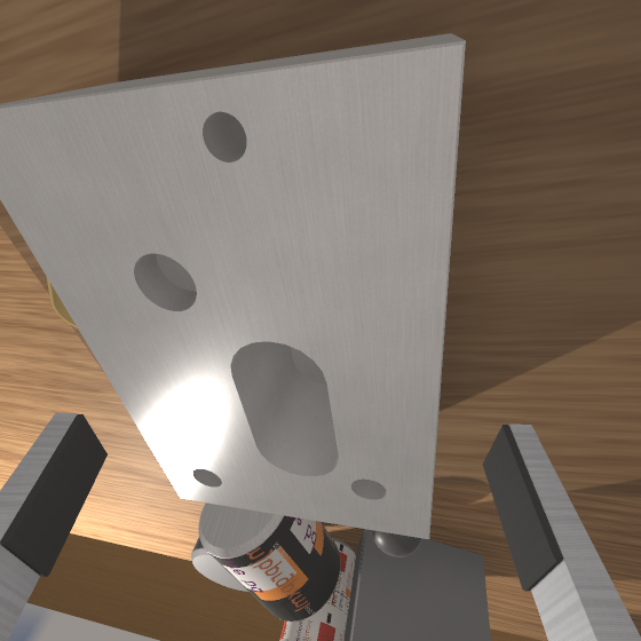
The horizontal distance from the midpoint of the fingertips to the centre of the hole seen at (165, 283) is 5.6 cm.
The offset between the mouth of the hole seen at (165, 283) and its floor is 1.3 cm.
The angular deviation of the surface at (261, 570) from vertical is 65°.
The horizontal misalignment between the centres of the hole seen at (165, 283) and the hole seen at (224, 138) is 5.3 cm.
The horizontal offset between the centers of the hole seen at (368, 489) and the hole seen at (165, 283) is 12.0 cm.
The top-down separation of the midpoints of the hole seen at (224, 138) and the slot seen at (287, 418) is 10.2 cm.
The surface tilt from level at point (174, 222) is 0°.
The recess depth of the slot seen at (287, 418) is 5.7 cm.
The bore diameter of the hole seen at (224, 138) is 1.1 cm.
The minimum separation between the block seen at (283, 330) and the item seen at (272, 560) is 5.9 cm.
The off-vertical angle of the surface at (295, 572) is 40°.
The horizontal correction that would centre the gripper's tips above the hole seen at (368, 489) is 7.4 cm.
